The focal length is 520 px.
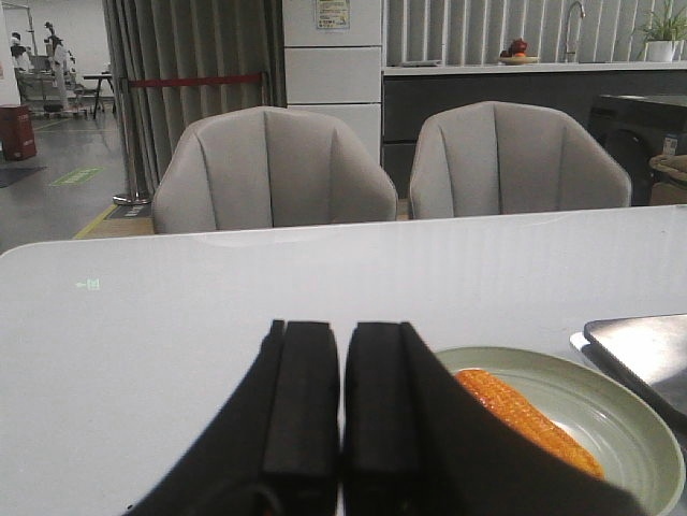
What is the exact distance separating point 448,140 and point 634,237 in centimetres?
49.9

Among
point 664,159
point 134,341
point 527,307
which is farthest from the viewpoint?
point 664,159

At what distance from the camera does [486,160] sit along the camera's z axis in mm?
1242

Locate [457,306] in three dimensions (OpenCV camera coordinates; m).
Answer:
(0.129, 0.083, 0.599)

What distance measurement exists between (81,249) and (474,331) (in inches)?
23.61

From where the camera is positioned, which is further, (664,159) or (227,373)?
(664,159)

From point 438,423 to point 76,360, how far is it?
0.516 metres

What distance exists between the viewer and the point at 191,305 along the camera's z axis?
0.617 metres

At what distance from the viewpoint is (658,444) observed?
1.133 ft

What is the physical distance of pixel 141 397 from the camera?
17.72 inches

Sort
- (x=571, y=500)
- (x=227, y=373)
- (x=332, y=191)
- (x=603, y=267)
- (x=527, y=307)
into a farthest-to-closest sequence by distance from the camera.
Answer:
(x=332, y=191)
(x=603, y=267)
(x=527, y=307)
(x=227, y=373)
(x=571, y=500)

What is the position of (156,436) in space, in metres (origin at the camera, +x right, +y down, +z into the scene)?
(-0.142, 0.153, 0.401)

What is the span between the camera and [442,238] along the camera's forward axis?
828 mm

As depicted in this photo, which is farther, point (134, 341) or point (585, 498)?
point (134, 341)

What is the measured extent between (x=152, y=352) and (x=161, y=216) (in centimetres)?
54.1

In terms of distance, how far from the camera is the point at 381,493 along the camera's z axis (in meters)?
0.078

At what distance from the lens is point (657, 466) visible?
1.094ft

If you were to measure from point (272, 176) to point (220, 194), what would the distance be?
12.4 cm

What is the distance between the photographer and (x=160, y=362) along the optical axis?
500mm

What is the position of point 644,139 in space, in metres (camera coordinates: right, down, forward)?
(1.167, -0.367, 2.063)

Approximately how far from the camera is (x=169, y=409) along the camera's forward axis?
434mm

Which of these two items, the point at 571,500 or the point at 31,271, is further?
the point at 31,271

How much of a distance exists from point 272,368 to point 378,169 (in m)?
1.048
